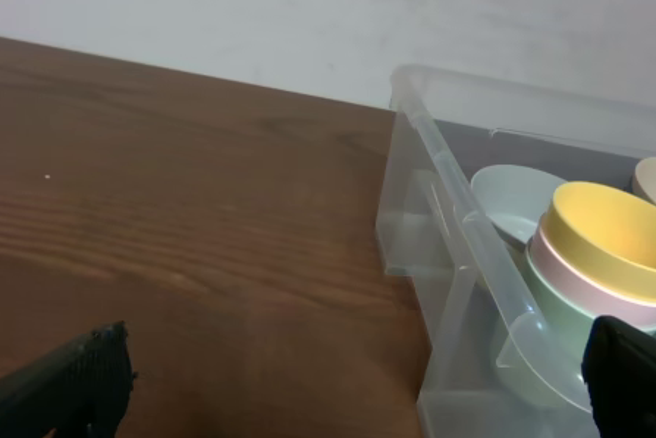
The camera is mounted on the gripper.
the yellow cup near (x=624, y=241) approach depth from fingertips ... 5 inches
side shift to align with the yellow cup near (x=624, y=241) ... Right: 6 inches
